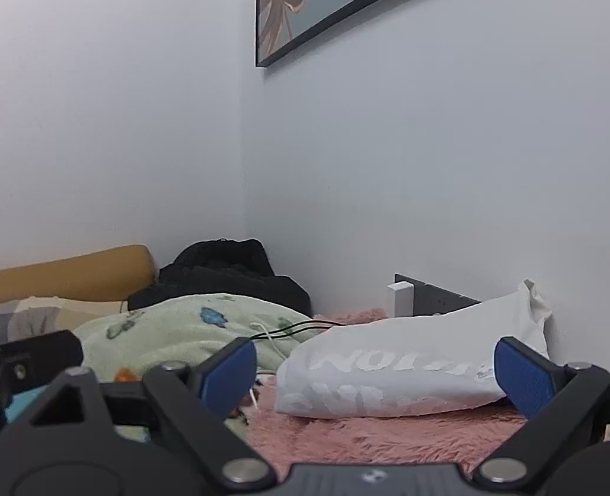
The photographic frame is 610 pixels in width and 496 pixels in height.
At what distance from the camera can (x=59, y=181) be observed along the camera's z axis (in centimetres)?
134.3

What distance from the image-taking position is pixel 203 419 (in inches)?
2.89

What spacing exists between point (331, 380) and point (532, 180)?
1.087 feet

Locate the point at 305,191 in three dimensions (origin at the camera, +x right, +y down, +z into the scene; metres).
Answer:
(0.000, -0.139, 1.089)

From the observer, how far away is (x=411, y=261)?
73.0cm

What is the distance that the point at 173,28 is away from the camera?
55.45 inches

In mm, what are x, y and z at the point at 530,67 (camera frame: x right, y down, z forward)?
(265, -220, 449)

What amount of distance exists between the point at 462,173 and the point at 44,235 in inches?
53.55

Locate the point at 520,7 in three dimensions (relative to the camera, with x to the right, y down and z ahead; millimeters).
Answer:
(256, -302, 439)

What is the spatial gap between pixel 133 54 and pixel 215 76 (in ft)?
1.056

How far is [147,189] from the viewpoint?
1.474m

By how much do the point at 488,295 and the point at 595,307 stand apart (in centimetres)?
17.4

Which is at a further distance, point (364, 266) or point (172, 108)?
point (172, 108)

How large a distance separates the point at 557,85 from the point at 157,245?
1.370 metres

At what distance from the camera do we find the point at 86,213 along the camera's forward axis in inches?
54.92

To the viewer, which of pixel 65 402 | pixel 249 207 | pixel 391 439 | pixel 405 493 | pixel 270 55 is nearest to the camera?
pixel 405 493

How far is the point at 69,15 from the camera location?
4.076ft

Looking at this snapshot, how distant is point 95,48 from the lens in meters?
1.312

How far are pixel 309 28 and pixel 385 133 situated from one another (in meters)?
0.362

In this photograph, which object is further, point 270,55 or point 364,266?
point 270,55

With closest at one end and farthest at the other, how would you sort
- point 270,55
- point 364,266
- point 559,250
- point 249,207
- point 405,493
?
1. point 405,493
2. point 559,250
3. point 364,266
4. point 270,55
5. point 249,207

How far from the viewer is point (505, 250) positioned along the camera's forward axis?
532 mm

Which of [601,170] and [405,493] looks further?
[601,170]
